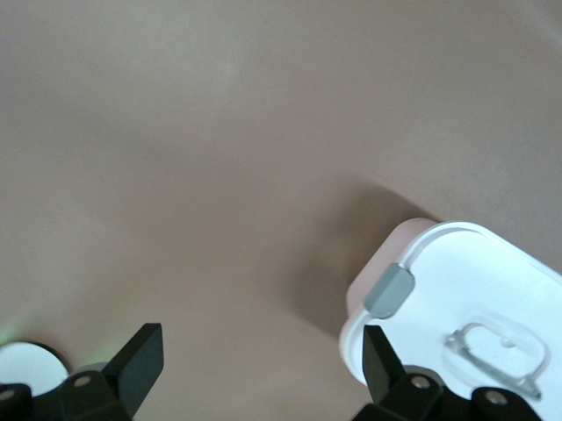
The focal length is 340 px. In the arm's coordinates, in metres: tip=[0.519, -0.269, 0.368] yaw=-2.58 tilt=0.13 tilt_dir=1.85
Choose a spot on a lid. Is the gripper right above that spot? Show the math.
Lid: at (479, 319)
Where the gripper would land: (285, 203)
Offset right in the image ≈ 0.230 m
Offset up in the image ≈ -0.115 m
Image right, in the arm's axes = (cos(yaw), sin(yaw)) = (cos(-2.58), sin(-2.58)) = (-0.846, -0.533)
Image up, in the arm's axes = (-sin(yaw), cos(yaw)) = (0.533, -0.846)
Move = offset right * image right + offset up * image up = 0.230 * (-0.846, -0.533) + (-0.115) * (0.533, -0.846) = (-0.256, -0.025) m
New position = tip + move = (0.519, -0.269) + (-0.256, -0.025) = (0.263, -0.294) m
Length of the move = sqrt((-0.256)^2 + (-0.025)^2) = 0.257 m
Lined up (within 0.02 m)? 0.257 >= 0.02, so no
